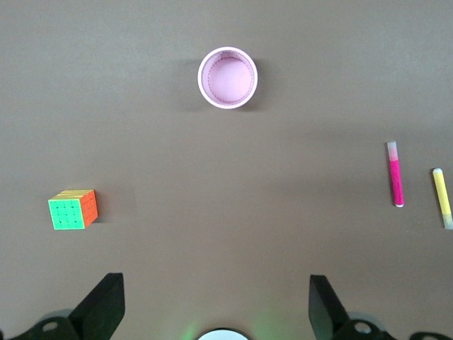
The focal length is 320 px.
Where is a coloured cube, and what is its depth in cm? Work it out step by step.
Pixel: (72, 208)
Edge pixels: (73, 190), (73, 229)
Apparent size = 229 - 190 = 39 px
Physical size ≈ 7.5 cm
Distance from the camera = focal length × physical size / apparent size = 320 × 7.5 / 39 = 61.5 cm
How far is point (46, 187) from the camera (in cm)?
62.4
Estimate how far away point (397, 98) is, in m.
0.57
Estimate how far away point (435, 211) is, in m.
0.62
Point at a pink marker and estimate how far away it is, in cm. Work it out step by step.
Pixel: (391, 145)
Edge pixels: (392, 141), (399, 206)
Apparent size = √((399 - 392)² + (206 - 141)²) = 65 px
Physical size ≈ 13.0 cm
Distance from the camera = focal length × physical size / apparent size = 320 × 13.0 / 65 = 64.0 cm
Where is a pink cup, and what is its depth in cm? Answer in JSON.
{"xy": [227, 74], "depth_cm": 55.3}
